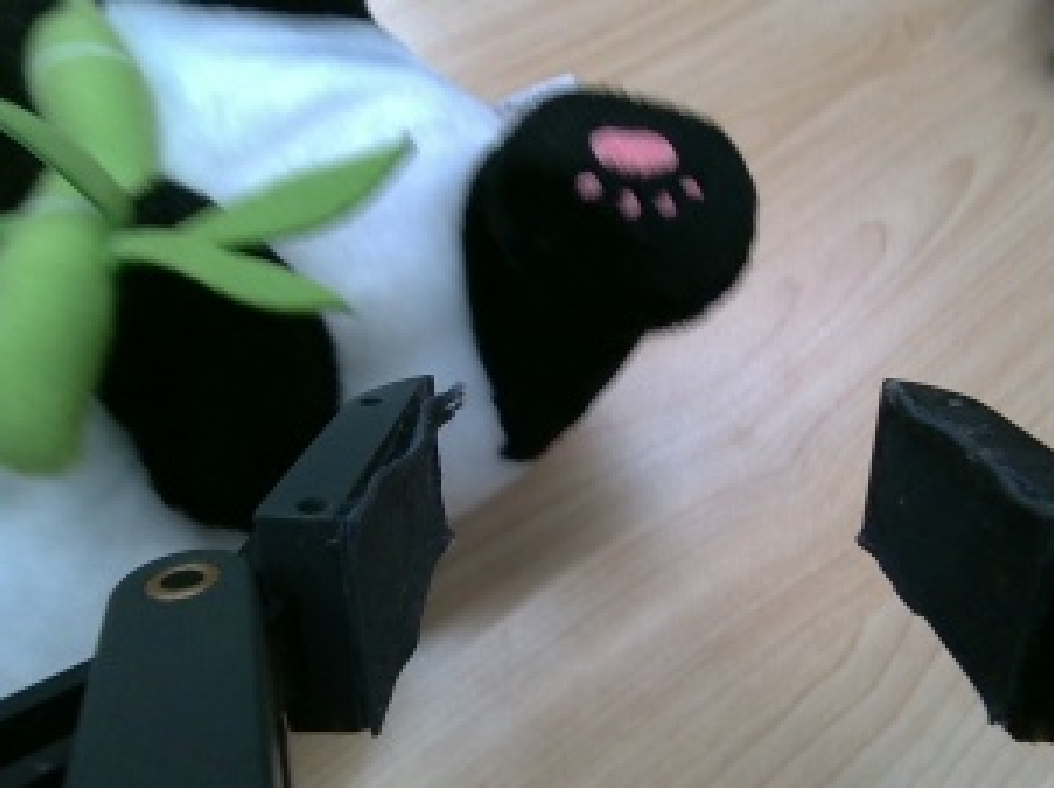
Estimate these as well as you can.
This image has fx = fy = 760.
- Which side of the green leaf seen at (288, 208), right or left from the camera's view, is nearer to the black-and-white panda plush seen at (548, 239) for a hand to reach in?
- right
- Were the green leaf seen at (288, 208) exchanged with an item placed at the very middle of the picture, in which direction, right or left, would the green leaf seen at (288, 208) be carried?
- right
